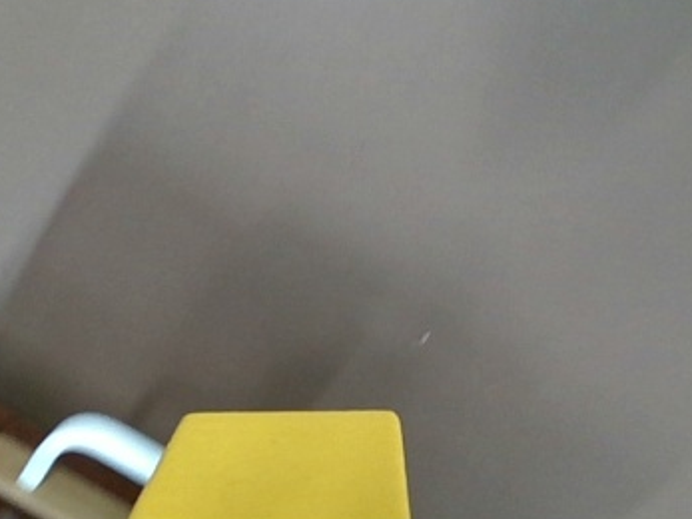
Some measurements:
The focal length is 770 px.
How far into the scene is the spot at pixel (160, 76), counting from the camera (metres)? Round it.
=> 0.37
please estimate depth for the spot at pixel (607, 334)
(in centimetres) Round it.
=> 40
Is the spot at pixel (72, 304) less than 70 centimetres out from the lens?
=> Yes.
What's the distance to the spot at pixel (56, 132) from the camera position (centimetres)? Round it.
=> 38
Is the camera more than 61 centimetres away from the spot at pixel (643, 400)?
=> No.
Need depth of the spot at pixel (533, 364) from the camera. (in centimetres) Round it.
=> 41
